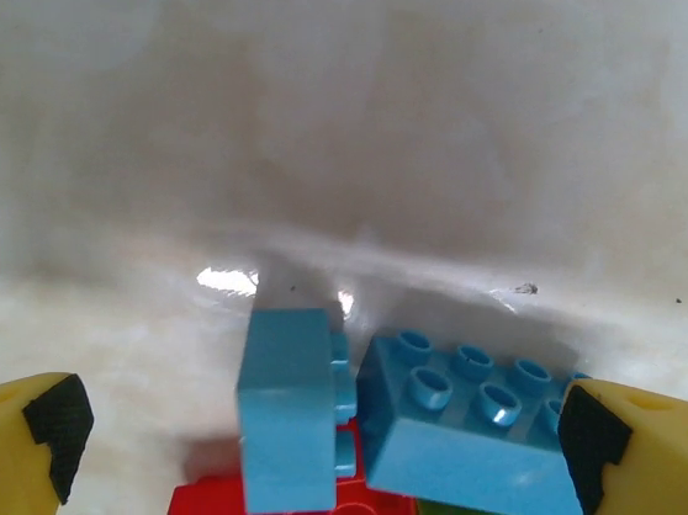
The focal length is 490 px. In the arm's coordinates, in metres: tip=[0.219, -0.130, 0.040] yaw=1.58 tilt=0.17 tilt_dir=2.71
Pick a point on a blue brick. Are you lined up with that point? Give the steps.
Blue brick: at (295, 388)
Spot straight below the gripper: (322, 397)
Gap right in the image ≈ -0.006 m
Gap up in the image ≈ 0.002 m
Image right, in the arm's axes = (cos(yaw), sin(yaw)) = (cos(1.58), sin(1.58)) = (-0.009, 1.000)
Image up, in the arm's axes = (-sin(yaw), cos(yaw)) = (-1.000, -0.009)
Move = gap right · image right + gap up · image up = -0.006 · (-0.009, 1.000) + 0.002 · (-1.000, -0.009) = (-0.002, -0.006) m
Target = tip + move = (0.219, -0.130) + (-0.002, -0.006) = (0.217, -0.136) m
Length of the move = √((-0.002)² + (-0.006)²) = 0.006 m
Lined up (within 0.02 m)? 0.006 < 0.02, so yes
